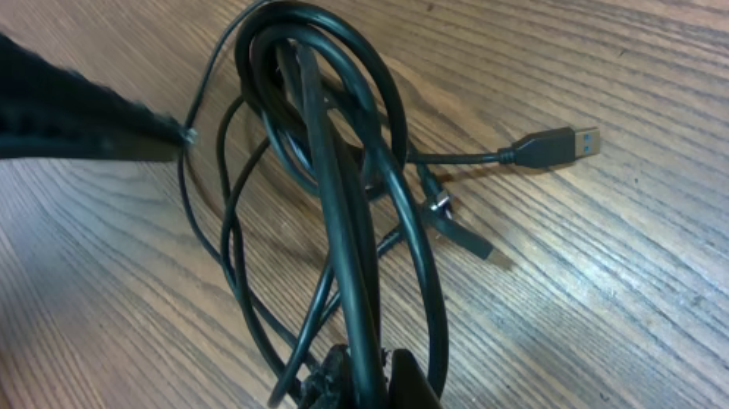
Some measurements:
What's the distance from my viewpoint to the spot at pixel column 65, row 336?
34.0 centimeters
camera to the spot at pixel column 30, row 93 distance pls
9.7 centimeters
How far from the spot at pixel column 503, row 339 is the spot at pixel column 30, row 93?
20.0 centimeters
Guess how far the spot at pixel column 437, row 207 is from the lens.
24.6 centimeters
What's the z-distance of the spot at pixel column 503, row 339 from the camera?
22.1 centimeters
I want to know how far the spot at pixel column 65, row 336 is from the spot at pixel column 2, row 207.
14.9 centimeters
Please tell me the depth of the spot at pixel column 2, row 207 as seen from the camera.
41.0 centimeters
